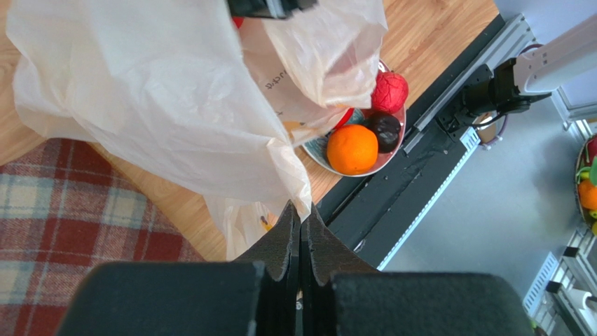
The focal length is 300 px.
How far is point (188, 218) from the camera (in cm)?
40.0
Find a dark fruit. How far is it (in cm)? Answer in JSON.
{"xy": [384, 125], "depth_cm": 45.9}
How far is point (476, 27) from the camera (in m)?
0.654
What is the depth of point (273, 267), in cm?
7.4
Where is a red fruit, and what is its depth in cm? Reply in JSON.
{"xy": [390, 92], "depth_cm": 46.0}
